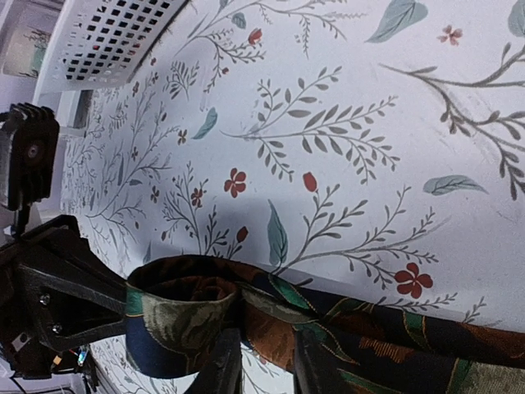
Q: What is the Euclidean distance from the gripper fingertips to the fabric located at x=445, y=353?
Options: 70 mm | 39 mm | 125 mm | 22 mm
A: 70 mm
